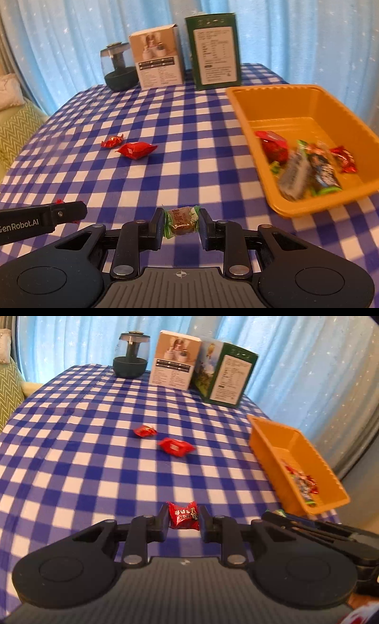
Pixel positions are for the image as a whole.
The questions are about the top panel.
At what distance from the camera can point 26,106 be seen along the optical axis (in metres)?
0.982

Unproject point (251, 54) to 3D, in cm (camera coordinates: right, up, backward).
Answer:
(24.9, 39.9, -69.4)

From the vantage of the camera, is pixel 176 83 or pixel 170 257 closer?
pixel 170 257

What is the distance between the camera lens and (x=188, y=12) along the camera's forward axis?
1.952 feet

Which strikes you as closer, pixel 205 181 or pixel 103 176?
pixel 205 181

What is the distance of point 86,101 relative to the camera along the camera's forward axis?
62.0 cm

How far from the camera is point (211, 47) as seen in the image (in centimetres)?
43.9

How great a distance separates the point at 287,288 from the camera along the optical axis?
0.043m

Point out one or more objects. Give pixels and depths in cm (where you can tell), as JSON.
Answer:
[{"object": "green-wrapped sweet", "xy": [181, 221], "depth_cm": 12.5}, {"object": "orange plastic bin", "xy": [282, 107], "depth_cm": 35.5}, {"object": "green-patterned sofa", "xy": [9, 131]}]

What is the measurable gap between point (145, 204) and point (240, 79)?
0.412 meters

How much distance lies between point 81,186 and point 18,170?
255 mm

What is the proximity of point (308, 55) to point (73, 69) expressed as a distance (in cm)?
118.9

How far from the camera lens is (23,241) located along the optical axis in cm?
21.2

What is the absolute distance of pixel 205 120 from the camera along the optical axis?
15.47 inches

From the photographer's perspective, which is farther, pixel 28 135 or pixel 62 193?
pixel 28 135

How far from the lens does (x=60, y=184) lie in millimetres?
307

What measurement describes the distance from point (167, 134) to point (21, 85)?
1456 mm

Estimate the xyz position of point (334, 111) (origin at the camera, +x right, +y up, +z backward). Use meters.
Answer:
(0.266, 0.083, -0.286)
